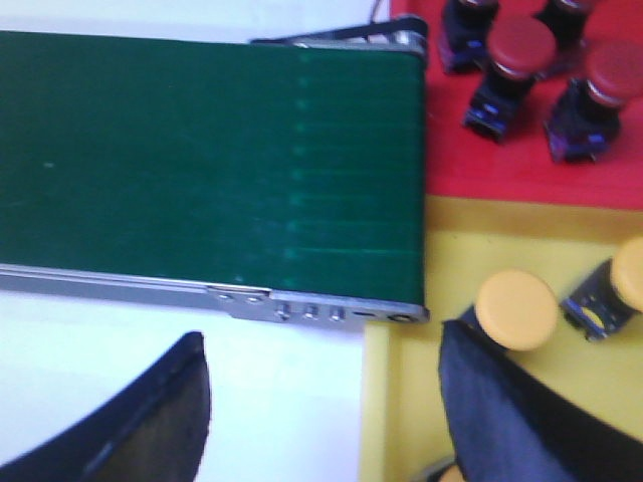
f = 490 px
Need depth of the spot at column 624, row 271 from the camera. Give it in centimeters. ~23.8 centimeters
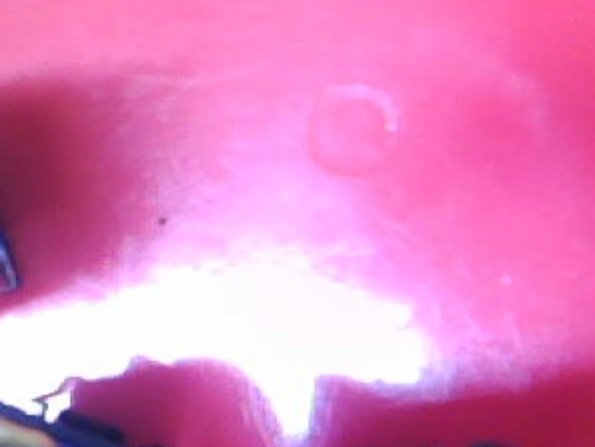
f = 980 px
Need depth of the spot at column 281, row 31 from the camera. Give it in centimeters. ~17.5 centimeters
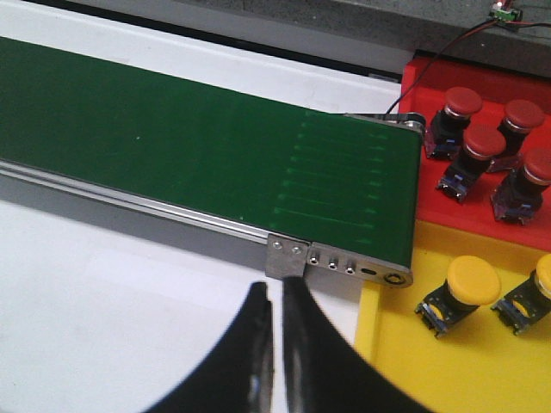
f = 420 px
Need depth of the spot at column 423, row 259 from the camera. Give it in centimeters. ~40.0 centimeters
